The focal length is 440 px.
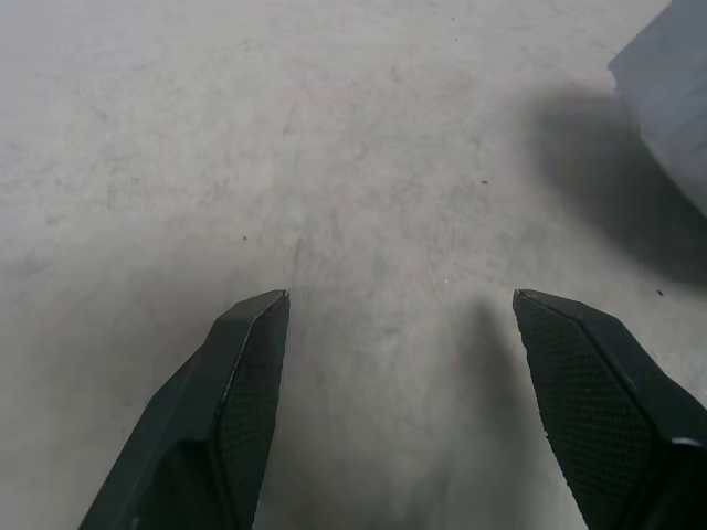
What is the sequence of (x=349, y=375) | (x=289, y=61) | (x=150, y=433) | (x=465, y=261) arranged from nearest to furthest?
(x=150, y=433) < (x=349, y=375) < (x=465, y=261) < (x=289, y=61)

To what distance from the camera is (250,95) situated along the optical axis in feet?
0.42

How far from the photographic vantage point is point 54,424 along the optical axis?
0.07m

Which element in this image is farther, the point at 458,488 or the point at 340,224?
the point at 340,224

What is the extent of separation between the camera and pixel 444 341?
0.299 ft

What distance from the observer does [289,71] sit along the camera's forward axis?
0.454 feet

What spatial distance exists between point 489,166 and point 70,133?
11.4cm

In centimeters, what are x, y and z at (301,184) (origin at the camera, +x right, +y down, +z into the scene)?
(-1.4, -2.1, 11.3)

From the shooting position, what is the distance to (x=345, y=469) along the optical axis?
0.07 m

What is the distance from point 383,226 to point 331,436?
0.171 ft

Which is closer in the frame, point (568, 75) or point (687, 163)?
point (687, 163)

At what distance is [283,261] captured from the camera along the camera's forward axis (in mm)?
98

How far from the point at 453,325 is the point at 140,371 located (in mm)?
61

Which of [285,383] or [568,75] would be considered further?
[568,75]

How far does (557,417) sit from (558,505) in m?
0.02

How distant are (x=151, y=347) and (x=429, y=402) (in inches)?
2.04

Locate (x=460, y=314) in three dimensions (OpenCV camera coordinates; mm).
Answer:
(23, 10, 95)

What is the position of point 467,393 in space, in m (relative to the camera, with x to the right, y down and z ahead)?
(0.022, 0.025, 0.084)

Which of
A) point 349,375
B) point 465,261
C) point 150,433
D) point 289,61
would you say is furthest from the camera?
point 289,61

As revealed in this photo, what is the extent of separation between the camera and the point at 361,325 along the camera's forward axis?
9.1 cm

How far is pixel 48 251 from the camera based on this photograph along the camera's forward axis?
94 millimetres

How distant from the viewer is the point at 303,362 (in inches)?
3.20

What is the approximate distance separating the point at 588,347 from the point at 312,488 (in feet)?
0.17
